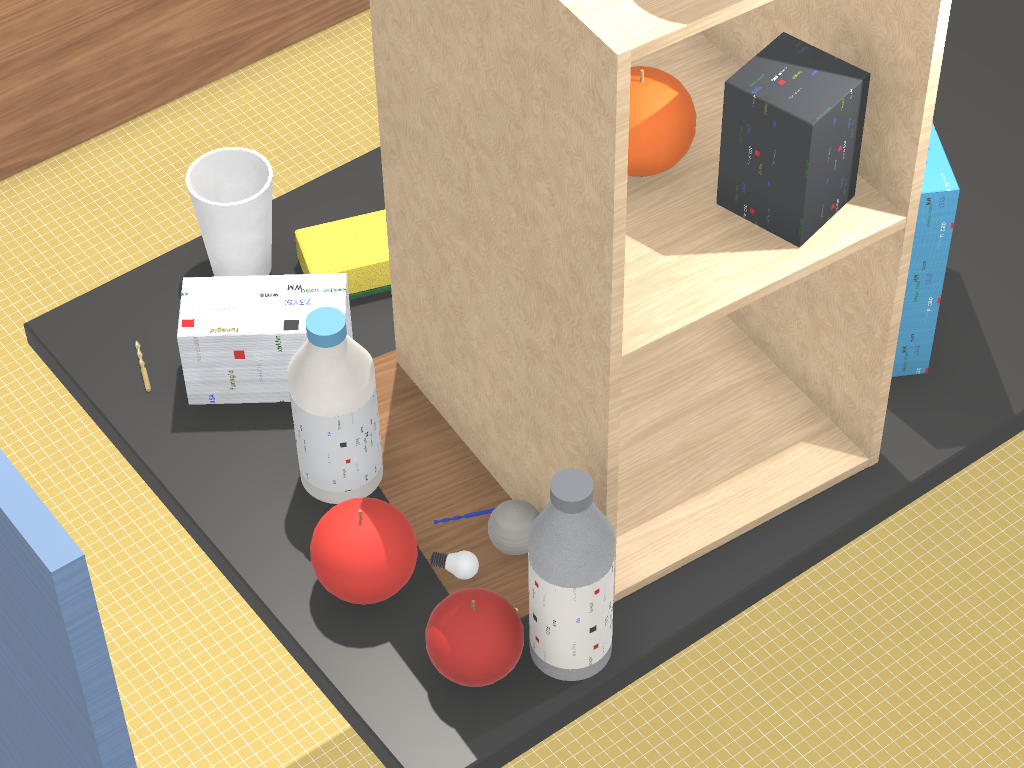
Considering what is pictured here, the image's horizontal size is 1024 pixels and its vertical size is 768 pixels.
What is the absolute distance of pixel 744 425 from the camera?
6.008ft

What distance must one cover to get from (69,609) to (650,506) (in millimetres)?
654

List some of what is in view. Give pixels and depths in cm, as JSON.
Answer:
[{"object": "cup", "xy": [234, 209], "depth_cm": 187.9}, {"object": "bottle", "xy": [571, 581], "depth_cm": 159.1}]

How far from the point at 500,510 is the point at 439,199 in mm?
247

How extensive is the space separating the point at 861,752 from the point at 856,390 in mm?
892

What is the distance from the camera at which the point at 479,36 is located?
148.3cm

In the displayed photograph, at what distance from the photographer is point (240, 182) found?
6.377 ft

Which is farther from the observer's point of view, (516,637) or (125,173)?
(125,173)

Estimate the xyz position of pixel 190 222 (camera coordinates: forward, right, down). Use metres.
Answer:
(3.162, -0.446, -0.224)

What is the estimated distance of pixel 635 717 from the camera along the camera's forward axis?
259.6 centimetres

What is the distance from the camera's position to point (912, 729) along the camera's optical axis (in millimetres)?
2580

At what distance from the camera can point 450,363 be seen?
178.8 centimetres

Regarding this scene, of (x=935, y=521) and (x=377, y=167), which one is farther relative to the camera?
(x=935, y=521)

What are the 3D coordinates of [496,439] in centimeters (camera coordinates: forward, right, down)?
(177.0, -1.2, 4.3)

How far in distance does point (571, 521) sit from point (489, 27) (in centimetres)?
34.5

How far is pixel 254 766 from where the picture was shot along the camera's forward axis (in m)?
2.56

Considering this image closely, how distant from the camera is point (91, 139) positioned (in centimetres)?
328.2

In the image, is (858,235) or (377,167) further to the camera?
(377,167)
